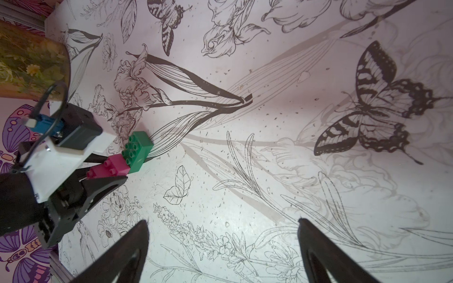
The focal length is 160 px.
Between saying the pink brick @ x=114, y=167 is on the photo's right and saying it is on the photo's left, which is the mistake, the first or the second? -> the first
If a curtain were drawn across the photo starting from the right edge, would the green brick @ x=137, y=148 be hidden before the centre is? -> no
